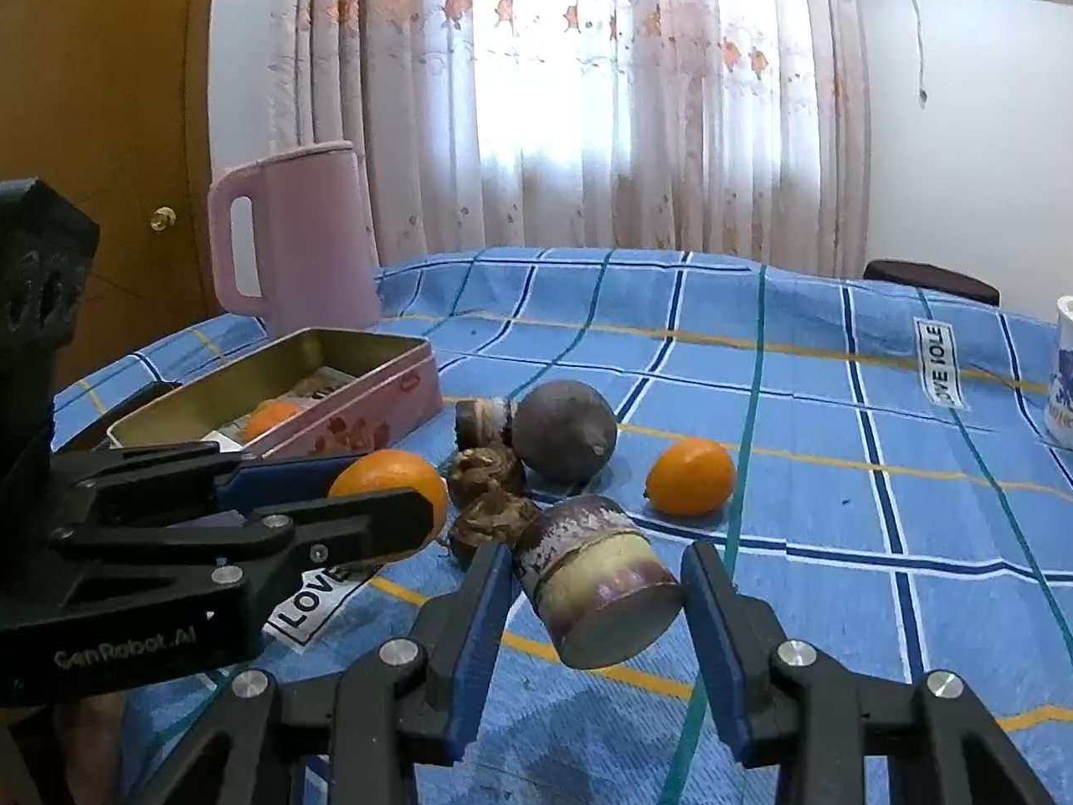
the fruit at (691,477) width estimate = 1.5in
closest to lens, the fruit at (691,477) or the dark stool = The fruit
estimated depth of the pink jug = 17.7in
